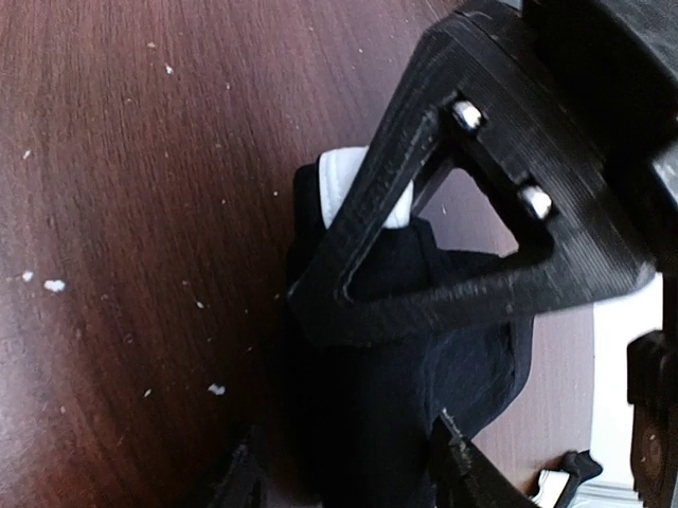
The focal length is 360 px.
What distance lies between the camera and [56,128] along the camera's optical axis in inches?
2.55

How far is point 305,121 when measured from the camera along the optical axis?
0.118 metres

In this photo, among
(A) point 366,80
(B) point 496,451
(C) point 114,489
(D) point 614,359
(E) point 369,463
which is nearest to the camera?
(C) point 114,489

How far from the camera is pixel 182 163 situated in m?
0.088

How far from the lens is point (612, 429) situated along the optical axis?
48.5 centimetres

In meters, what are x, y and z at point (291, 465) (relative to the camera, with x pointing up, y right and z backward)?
(-0.069, -0.017, -0.101)

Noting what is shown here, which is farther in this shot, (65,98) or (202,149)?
(202,149)

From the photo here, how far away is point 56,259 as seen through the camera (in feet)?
0.212

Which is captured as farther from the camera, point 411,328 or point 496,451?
point 496,451

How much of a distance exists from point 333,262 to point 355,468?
0.197 ft

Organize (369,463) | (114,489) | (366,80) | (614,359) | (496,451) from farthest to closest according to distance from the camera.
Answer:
(614,359)
(496,451)
(366,80)
(369,463)
(114,489)

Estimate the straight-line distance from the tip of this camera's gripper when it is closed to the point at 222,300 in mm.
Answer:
54

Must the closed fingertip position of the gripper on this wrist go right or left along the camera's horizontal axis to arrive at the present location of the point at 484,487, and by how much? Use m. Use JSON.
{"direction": "right", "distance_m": 0.027}

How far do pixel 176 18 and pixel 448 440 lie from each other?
142 mm

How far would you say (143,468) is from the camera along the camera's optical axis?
0.071 m

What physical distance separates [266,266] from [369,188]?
0.042 m

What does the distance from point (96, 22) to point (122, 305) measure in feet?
0.259

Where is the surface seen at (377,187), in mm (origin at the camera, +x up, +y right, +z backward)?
(14, 7, -78)

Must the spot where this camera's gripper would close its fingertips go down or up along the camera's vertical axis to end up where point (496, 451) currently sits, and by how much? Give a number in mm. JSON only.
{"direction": "down", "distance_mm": 80}

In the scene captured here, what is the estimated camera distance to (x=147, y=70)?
0.267 feet

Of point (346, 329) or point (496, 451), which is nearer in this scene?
point (346, 329)

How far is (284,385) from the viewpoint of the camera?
0.103 metres

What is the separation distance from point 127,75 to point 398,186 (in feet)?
0.257

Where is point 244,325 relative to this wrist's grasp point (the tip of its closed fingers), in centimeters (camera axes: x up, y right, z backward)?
(3.4, -3.0, -0.5)

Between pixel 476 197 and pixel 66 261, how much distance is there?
0.196 metres

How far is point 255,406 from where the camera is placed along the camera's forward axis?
9.6cm

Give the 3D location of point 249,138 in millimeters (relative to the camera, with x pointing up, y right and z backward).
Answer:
(34, -29, -103)
